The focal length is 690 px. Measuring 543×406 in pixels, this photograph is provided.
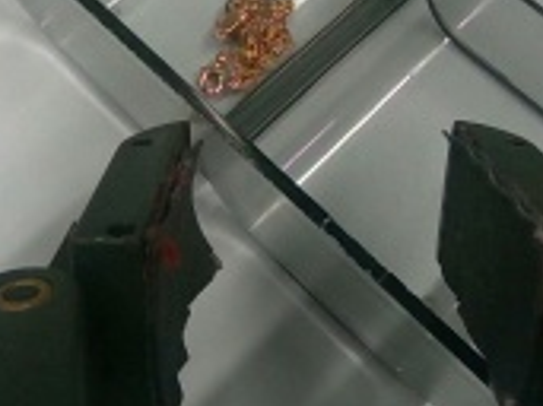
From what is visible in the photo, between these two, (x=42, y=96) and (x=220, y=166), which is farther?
(x=42, y=96)

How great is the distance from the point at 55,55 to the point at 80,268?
0.09 m

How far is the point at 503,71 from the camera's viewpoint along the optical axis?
0.14m

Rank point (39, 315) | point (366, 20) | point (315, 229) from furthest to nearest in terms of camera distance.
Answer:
point (366, 20)
point (315, 229)
point (39, 315)

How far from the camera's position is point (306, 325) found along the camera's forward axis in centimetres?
13.0

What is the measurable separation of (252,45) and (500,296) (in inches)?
3.24

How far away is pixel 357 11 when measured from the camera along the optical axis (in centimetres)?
12.4

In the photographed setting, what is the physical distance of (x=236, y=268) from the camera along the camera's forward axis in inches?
5.24

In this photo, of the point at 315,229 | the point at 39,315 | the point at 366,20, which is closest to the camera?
the point at 39,315

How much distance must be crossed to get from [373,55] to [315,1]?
0.71 inches

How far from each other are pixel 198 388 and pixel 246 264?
0.079 feet

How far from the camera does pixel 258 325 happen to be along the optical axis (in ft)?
0.43

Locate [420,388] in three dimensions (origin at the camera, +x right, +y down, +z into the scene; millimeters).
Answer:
(26, 32, 122)

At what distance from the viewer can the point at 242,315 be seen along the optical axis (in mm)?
130

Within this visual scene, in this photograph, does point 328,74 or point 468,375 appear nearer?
point 468,375

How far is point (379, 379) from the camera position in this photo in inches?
5.02

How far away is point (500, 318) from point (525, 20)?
7.0cm

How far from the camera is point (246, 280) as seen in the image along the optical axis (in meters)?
0.13

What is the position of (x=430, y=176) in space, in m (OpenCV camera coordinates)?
(0.032, -0.006, 0.138)

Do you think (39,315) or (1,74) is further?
(1,74)

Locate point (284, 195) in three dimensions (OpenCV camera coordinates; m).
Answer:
(0.002, -0.001, 0.090)

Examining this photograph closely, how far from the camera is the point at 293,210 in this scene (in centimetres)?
9.3

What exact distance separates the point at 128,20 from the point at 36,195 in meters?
0.04
